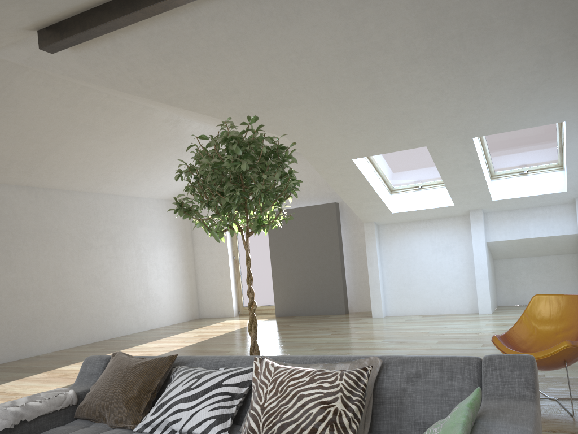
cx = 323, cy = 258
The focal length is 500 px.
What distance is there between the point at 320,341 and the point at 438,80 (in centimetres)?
369

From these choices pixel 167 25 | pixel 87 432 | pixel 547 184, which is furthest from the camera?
pixel 547 184

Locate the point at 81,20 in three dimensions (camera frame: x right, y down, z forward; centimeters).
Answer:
(-228, -225, 472)

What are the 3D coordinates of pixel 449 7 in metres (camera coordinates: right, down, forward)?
(1.12, -2.23, 4.44)

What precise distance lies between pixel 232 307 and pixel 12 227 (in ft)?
15.8

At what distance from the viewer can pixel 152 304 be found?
10.5 metres

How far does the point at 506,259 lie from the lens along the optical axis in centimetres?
898

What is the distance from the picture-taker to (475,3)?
4378 millimetres

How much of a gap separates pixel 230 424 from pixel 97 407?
2.71ft

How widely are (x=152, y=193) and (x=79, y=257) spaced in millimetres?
2209

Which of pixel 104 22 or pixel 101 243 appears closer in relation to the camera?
pixel 104 22

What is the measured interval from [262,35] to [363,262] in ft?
19.2

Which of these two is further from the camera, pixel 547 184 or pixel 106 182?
pixel 106 182

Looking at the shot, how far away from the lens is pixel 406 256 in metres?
8.88

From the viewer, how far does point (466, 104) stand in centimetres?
569

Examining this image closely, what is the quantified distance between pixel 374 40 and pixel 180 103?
2518 mm

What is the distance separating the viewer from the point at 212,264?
11.7m

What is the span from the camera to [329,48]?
502cm

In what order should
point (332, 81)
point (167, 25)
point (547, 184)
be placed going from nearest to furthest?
point (167, 25)
point (332, 81)
point (547, 184)

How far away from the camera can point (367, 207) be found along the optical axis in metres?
8.38

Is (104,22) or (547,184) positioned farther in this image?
(547,184)

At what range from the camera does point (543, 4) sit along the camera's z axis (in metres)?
4.35

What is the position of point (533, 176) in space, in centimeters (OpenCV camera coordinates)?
(319, -124, 761)
